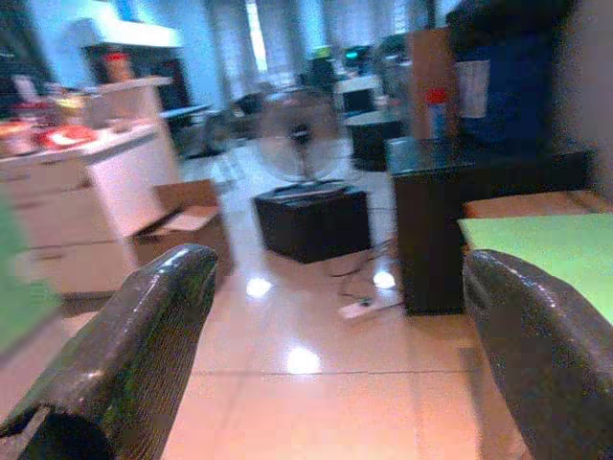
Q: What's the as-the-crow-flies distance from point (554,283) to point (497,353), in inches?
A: about 0.8 inches
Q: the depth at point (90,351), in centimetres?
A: about 6.0 centimetres
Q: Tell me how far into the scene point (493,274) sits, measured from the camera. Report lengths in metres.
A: about 0.089 metres
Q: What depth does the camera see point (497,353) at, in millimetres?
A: about 87 millimetres
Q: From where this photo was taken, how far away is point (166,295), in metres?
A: about 0.074 metres
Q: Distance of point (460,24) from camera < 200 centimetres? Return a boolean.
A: true
